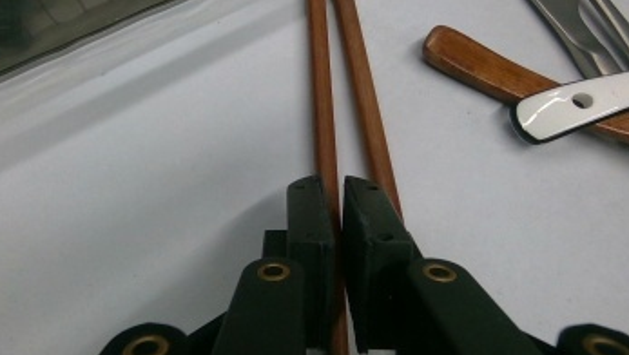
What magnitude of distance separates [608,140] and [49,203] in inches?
7.34

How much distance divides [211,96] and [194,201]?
0.039 m

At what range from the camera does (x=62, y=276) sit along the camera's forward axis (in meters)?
0.101

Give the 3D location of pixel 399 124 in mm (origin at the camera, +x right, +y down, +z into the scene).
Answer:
(29, -18, 137)

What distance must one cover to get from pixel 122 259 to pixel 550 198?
13.4cm

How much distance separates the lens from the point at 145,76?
0.435 ft

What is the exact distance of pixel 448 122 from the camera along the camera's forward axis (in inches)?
5.54

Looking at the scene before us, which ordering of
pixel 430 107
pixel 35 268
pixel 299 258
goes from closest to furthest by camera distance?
pixel 299 258
pixel 35 268
pixel 430 107

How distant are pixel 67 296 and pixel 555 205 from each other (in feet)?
0.486

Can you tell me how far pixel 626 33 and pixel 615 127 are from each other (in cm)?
5.9

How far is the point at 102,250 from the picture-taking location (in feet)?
0.344

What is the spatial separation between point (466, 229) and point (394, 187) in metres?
0.026

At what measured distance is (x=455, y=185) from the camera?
129 mm

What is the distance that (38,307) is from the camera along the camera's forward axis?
9.7 cm

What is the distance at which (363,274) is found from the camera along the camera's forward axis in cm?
7.8

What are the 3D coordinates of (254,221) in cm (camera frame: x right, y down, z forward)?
(-1.8, 1.3, 11.5)

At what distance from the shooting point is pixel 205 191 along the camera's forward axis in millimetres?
117

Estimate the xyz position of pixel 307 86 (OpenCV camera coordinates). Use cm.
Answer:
(-0.3, -3.2, 14.0)

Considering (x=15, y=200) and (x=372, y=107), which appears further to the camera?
(x=372, y=107)

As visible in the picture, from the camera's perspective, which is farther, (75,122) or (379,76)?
(379,76)

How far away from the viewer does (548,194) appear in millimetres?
133

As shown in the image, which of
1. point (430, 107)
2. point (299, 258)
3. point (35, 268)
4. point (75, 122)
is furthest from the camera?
point (430, 107)
